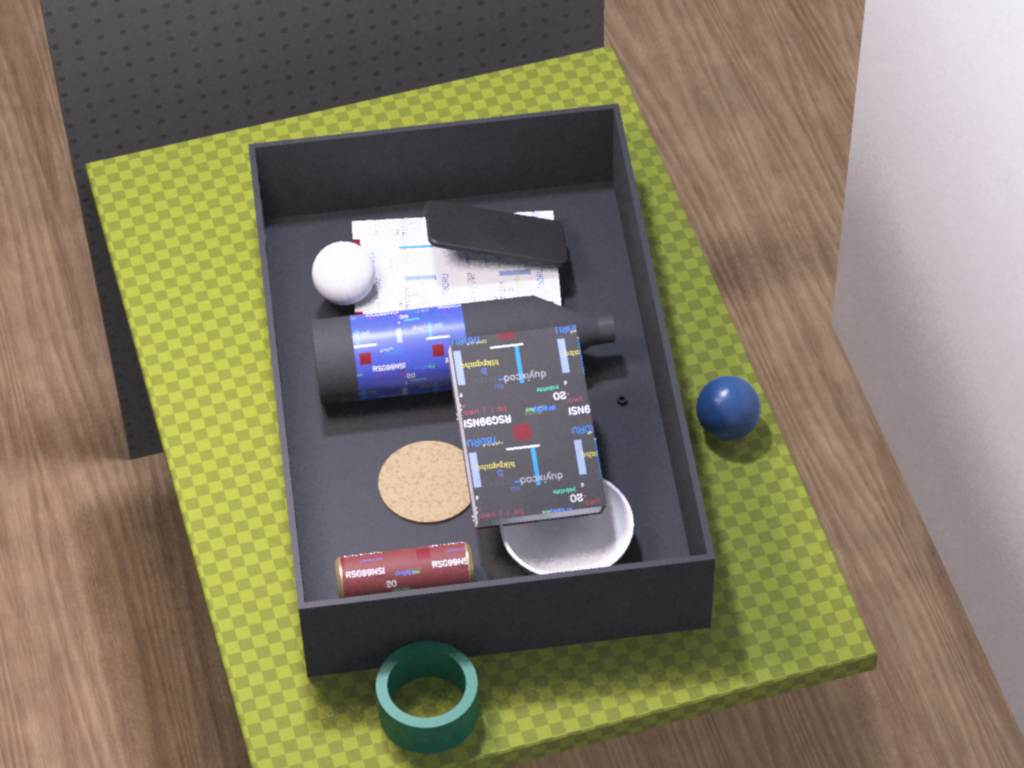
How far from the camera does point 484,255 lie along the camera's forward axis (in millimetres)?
3230

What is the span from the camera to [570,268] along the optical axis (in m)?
3.25

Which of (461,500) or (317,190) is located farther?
(317,190)

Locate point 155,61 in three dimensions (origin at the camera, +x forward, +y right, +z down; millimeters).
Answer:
(3362, -398, -360)

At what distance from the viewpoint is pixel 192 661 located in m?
3.71

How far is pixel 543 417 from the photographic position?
9.842 feet

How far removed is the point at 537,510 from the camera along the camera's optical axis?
9.751ft

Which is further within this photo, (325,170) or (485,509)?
(325,170)

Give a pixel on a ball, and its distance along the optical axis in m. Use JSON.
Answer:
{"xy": [728, 408], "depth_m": 3.062}

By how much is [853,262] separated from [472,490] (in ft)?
3.35

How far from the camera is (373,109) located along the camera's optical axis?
3.41m

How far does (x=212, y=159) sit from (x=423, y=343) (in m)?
0.43

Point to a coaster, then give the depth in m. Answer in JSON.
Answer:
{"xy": [425, 482], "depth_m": 3.077}

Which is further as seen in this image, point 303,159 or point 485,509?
point 303,159

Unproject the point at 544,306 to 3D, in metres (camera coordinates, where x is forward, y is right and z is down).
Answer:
(3.108, 0.034, -0.080)

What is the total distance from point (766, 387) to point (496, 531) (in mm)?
989

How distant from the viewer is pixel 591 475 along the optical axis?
9.804 ft

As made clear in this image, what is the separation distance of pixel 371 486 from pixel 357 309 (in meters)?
0.21

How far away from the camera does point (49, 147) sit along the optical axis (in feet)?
13.91
